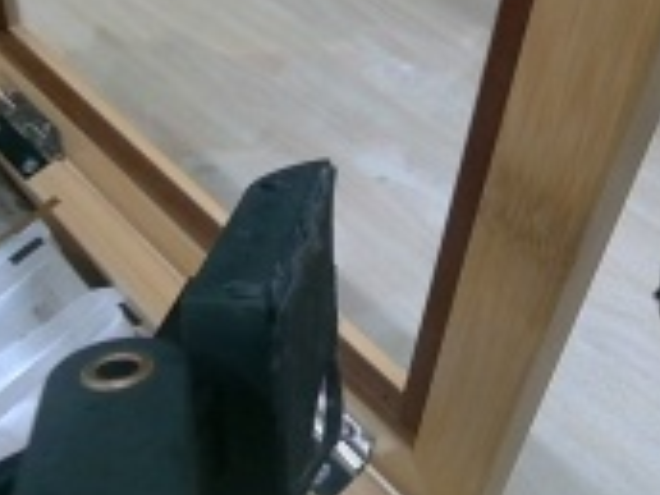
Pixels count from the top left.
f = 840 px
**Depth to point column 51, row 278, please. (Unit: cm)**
25.4

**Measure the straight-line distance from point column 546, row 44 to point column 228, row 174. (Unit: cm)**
11.3

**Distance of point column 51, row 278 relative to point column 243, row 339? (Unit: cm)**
20.4

